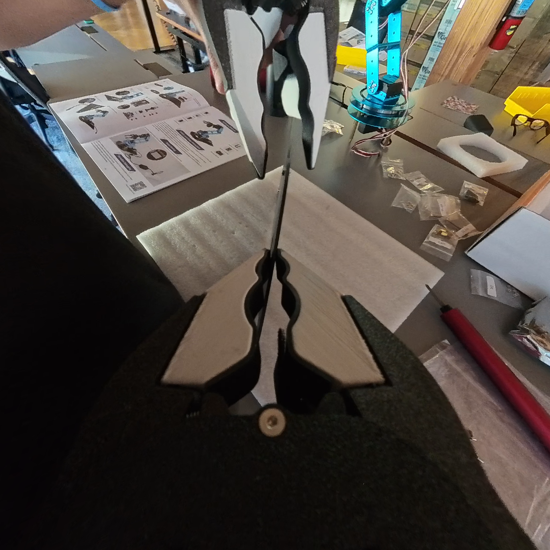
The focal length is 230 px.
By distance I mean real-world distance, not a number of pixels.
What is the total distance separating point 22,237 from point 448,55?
9.638 ft

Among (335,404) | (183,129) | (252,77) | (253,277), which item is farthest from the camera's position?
(183,129)

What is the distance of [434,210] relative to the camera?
14.66 inches

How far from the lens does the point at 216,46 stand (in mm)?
151

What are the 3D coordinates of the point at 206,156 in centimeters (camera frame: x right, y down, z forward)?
(-13.0, -22.2, 43.4)

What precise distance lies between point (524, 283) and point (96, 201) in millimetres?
2354

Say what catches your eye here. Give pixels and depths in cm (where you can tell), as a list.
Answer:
- grey table [372, 166]: 44.4 cm
- red-handled screwdriver [491, 366]: 23.3 cm
- thin black plate [280, 208]
- white foam sheet [342, 238]: 33.5 cm

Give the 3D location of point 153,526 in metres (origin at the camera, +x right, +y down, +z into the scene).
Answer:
(-0.020, 0.042, 0.038)

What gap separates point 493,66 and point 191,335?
4.410 m

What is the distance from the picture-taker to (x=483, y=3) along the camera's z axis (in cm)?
161.9

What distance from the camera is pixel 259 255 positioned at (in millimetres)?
124

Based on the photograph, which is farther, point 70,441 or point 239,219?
point 239,219

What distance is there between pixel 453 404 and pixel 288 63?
348 millimetres

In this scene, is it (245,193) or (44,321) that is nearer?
(44,321)

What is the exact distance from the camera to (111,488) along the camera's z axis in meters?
0.042

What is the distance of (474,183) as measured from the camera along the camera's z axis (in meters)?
0.430

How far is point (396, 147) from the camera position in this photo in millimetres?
487

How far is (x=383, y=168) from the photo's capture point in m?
0.440
